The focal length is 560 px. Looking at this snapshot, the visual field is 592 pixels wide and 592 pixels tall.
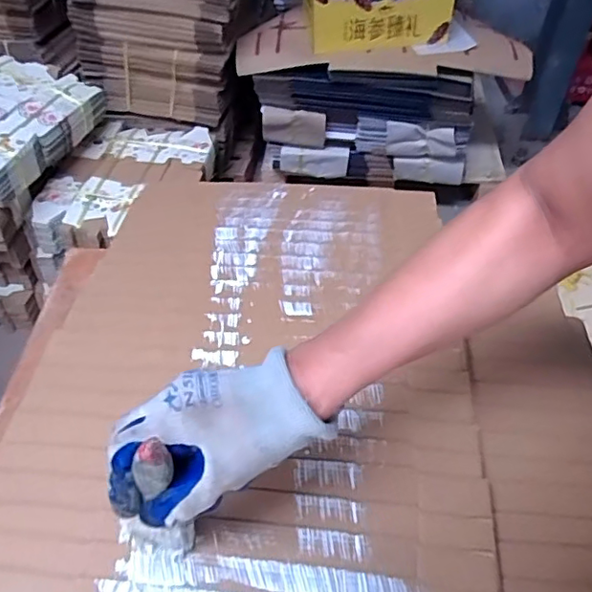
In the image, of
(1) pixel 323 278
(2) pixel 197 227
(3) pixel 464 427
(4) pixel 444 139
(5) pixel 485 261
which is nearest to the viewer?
(5) pixel 485 261

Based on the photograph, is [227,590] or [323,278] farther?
[323,278]

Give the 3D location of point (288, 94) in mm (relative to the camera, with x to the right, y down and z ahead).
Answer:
(-20, -594, 1637)

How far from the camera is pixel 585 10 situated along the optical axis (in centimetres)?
196.1

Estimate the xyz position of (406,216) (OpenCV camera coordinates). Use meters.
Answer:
(0.153, -0.110, 0.763)

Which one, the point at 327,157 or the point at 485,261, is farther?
the point at 327,157

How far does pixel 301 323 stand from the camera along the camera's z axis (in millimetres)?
604

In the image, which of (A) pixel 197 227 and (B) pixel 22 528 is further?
(A) pixel 197 227

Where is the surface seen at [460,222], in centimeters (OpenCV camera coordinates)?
(11.5, -5.2, 38.8)

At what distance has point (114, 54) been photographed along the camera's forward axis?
5.174ft

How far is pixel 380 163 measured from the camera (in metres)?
1.760

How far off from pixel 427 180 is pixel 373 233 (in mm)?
1156

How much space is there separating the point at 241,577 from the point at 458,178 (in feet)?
5.191

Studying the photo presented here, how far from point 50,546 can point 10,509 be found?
5.1 cm

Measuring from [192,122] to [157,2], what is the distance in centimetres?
34.1

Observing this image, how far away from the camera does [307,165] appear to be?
5.898 feet

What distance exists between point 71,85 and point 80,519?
1.312 m

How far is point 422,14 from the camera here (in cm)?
156.9

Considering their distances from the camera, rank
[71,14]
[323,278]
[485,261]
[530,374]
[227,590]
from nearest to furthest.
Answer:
[485,261] → [227,590] → [530,374] → [323,278] → [71,14]

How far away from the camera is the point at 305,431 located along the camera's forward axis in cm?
34.5

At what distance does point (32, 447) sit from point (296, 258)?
34.5 centimetres

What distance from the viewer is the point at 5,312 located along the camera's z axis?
4.961 feet

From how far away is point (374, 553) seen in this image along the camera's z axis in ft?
1.451
